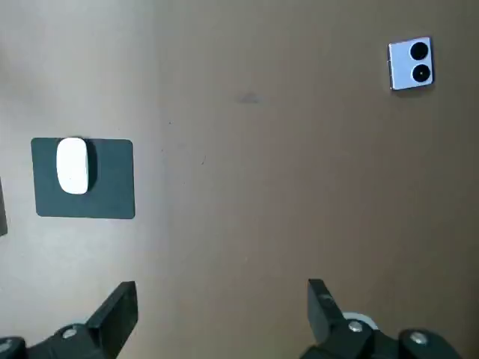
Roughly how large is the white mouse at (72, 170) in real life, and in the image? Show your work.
Real size: about 11.3 cm
Opposite edges: (72, 137), (72, 194)
Size in pixels = 194 - 137 = 57 px
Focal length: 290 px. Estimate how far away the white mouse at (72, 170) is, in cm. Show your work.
Depth = focal length * real size / size in pixels = 290 * 11.3 / 57 = 57.5 cm
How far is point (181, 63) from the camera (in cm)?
55.5
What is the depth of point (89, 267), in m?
0.616
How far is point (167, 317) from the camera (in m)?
0.627
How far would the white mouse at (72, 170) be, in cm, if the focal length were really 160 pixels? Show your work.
Depth = focal length * real size / size in pixels = 160 * 11.3 / 57 = 31.7 cm
